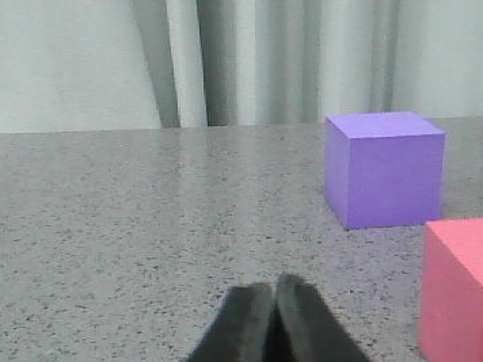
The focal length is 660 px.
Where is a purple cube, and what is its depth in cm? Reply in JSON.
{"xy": [383, 156], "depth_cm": 40.1}
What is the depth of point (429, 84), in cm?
68.8
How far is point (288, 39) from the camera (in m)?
0.67
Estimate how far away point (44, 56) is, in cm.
62.2
